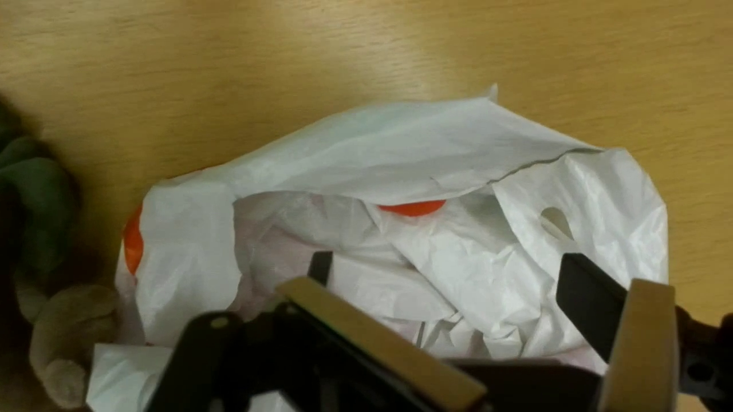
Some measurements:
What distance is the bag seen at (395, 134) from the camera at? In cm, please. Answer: 18.8
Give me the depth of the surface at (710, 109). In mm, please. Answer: 309
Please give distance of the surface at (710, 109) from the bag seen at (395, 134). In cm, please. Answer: 27.2
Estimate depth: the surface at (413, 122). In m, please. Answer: 0.183
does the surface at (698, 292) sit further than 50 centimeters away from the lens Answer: no
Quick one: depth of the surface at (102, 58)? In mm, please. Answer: 265
